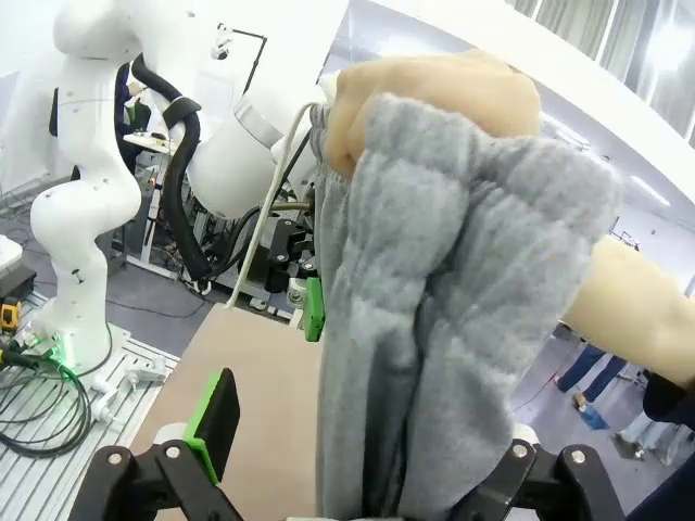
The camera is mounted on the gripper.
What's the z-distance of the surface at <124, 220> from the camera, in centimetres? 67.3
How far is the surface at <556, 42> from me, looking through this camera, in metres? 3.204
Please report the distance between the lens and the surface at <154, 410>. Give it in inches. 20.9
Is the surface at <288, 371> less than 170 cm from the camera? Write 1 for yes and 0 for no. 1
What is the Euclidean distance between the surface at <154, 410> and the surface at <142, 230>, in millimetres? 2244
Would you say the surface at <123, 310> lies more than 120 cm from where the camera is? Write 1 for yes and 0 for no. 1
